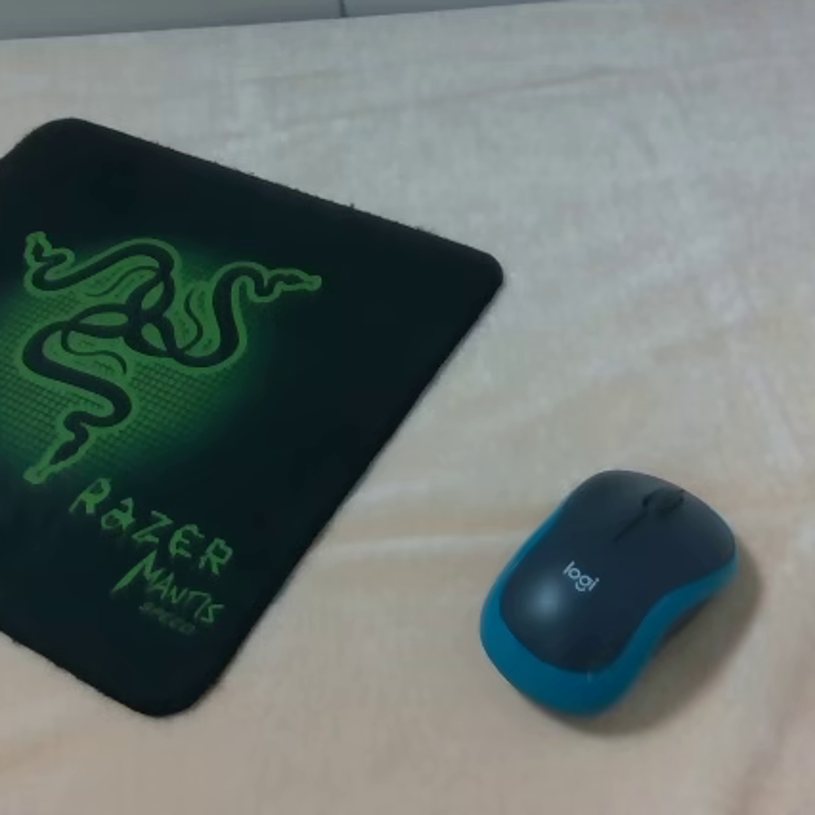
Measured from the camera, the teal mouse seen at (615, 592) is 36.5 centimeters away.
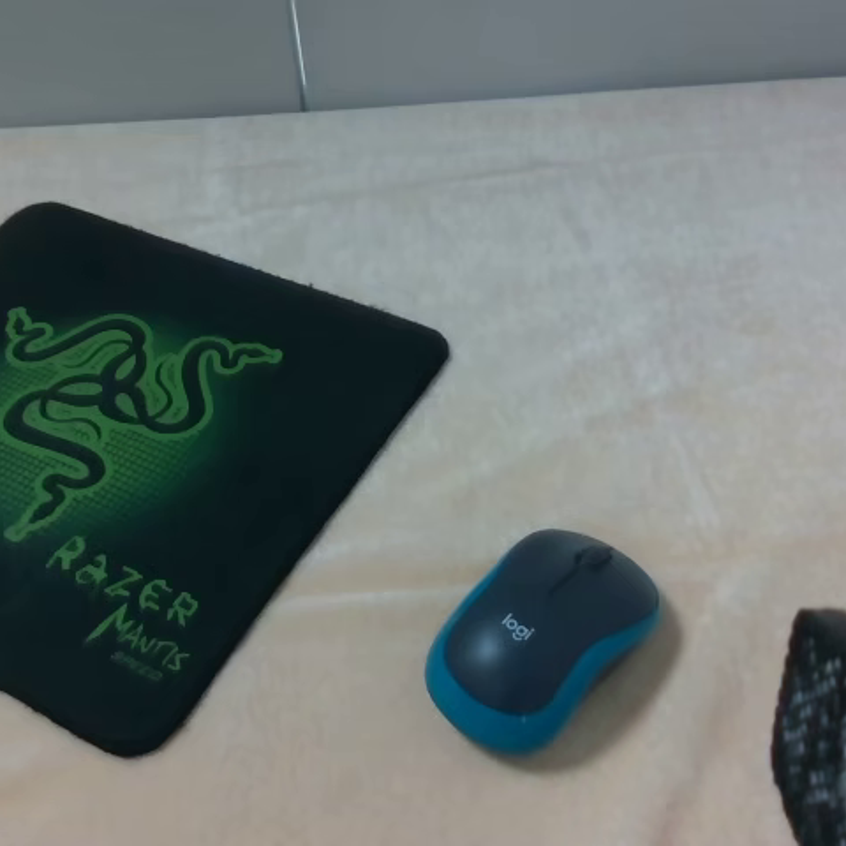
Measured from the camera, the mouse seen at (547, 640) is 36.7 centimeters away.
